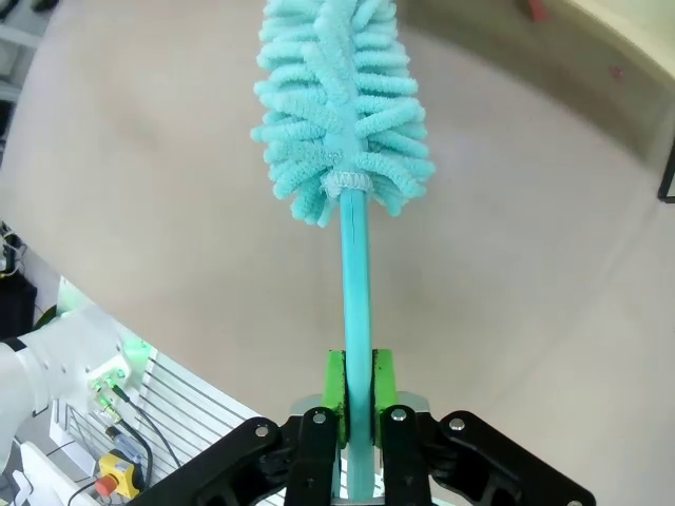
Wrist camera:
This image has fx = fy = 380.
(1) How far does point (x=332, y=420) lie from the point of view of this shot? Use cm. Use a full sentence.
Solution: The camera is separated from point (x=332, y=420) by 10.2 centimeters.
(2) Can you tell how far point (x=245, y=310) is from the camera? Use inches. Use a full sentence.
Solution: Relative to the camera, point (x=245, y=310) sits at a depth of 14.3 inches.
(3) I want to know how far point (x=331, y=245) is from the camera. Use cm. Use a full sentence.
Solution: From the lens, point (x=331, y=245) is about 33.8 centimeters away.
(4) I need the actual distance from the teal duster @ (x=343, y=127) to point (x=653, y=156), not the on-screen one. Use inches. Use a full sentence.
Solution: The teal duster @ (x=343, y=127) and point (x=653, y=156) are 13.4 inches apart.
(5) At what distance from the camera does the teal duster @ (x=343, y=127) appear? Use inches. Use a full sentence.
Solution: Seen from the camera, the teal duster @ (x=343, y=127) lies at a depth of 4.9 inches.
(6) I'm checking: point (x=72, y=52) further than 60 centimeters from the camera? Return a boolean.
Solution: False
